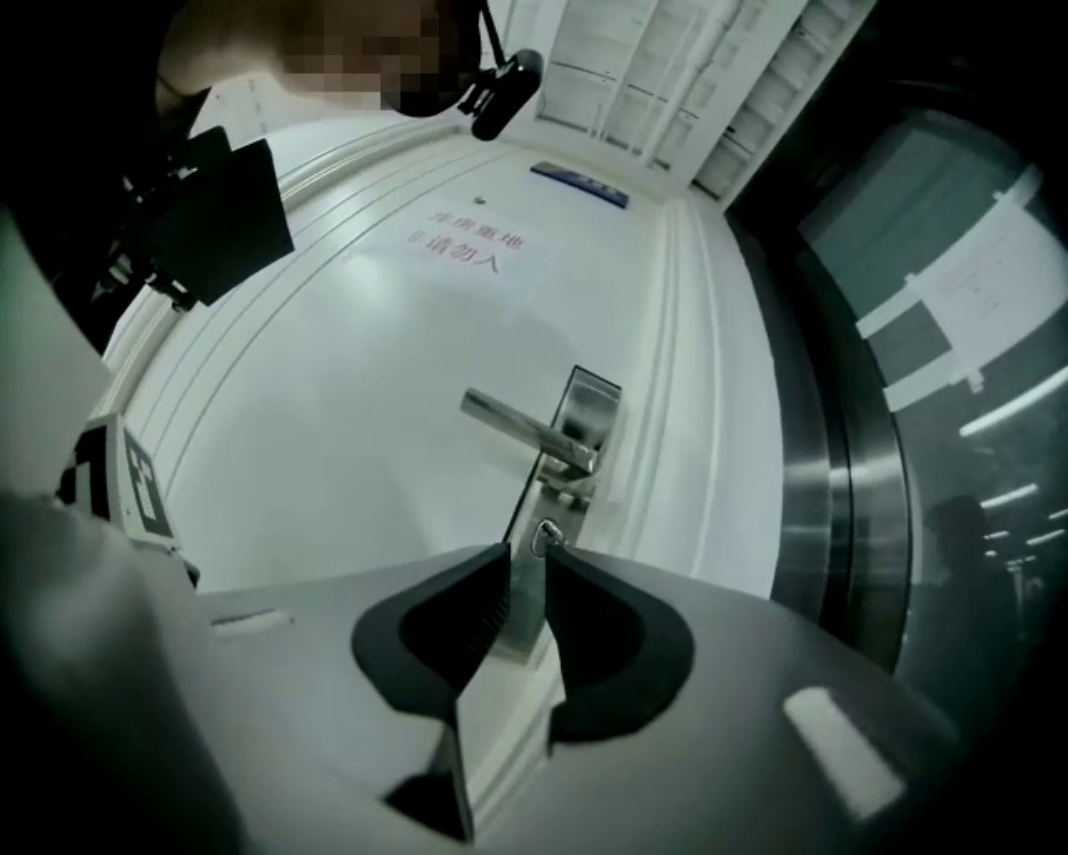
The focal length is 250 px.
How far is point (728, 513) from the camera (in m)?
0.257
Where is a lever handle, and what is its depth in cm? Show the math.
Pixel: (484, 408)
Edge pixels: (464, 398), (596, 464)
Span in pixels = √((596 − 464)² + (464 − 398)²) = 148 px
True span ≈ 12.0 cm
Distance from the camera = focal length × true span / span in pixels = 250 × 12.0 / 148 = 20.3 cm
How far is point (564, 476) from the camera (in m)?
0.251
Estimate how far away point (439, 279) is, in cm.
32.5
